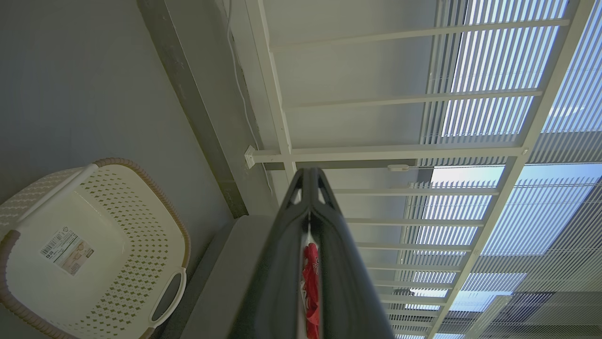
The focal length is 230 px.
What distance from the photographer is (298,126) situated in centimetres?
110.0

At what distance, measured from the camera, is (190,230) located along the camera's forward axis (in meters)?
0.691

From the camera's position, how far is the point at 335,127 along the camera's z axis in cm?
107.5

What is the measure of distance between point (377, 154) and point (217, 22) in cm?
70.3

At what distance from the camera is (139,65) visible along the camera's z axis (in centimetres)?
53.3

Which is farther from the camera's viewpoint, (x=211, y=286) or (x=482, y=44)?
(x=482, y=44)

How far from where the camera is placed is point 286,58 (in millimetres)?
923

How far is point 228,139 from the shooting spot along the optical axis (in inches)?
30.95

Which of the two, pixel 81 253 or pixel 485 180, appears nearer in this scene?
pixel 81 253

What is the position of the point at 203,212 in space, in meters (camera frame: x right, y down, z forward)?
(-0.320, 0.169, 0.757)

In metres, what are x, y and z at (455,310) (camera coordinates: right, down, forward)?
(1.100, 1.047, 1.556)

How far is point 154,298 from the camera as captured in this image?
421 millimetres

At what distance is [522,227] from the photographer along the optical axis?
1.064 m

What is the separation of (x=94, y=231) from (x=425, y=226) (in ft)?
3.993

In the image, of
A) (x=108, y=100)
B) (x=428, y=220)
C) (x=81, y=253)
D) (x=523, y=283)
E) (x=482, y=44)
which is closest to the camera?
(x=81, y=253)

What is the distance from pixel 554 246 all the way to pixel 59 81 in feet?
6.421

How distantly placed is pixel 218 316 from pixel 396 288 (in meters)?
1.312

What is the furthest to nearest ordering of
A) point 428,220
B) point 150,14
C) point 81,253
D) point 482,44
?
point 428,220 → point 482,44 → point 150,14 → point 81,253

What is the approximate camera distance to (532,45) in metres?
0.634

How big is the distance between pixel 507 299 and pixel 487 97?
58.94 inches

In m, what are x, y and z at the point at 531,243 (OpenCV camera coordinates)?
(1.186, 0.418, 1.110)

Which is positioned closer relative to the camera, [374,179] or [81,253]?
[81,253]

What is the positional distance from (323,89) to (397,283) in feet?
4.058
